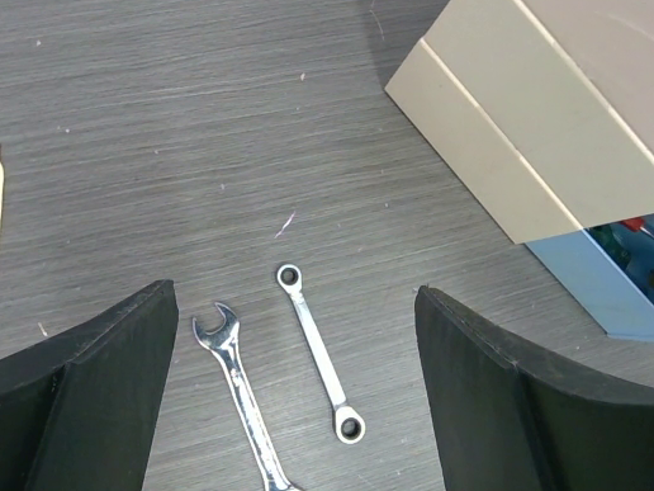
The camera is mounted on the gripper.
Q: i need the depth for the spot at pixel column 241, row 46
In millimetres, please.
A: 392
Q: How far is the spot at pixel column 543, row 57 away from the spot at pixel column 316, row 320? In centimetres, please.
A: 22.6
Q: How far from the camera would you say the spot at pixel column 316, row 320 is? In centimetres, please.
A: 37.5
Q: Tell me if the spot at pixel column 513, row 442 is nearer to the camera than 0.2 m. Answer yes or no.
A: yes
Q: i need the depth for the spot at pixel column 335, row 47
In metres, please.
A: 0.409
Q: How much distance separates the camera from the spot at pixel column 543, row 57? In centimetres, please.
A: 27.0
